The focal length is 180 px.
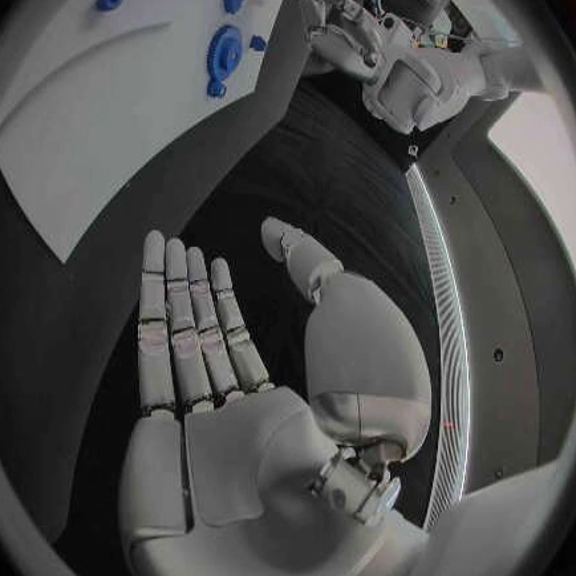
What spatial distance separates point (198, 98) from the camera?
0.508 ft

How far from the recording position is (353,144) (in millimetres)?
1602

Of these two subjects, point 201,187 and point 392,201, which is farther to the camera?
point 392,201

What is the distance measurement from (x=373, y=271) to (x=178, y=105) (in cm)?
111.5

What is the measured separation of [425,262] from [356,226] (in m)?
1.024

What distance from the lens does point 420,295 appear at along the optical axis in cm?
124.4

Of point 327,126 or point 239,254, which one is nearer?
point 239,254

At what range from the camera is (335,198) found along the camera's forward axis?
1.094 metres

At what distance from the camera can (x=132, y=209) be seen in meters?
0.149

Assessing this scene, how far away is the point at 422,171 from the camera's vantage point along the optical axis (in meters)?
2.044

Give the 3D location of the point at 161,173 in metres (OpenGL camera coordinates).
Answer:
(-0.158, 0.117, -0.172)

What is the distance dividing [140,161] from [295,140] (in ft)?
4.199

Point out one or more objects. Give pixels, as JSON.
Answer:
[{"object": "board", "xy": [121, 116]}]

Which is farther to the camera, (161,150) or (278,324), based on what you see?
(278,324)

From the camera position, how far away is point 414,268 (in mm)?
1328

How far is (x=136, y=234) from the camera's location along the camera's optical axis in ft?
0.576

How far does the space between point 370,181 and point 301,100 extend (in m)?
0.998

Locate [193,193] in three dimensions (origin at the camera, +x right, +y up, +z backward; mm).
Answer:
(-177, 144, -289)
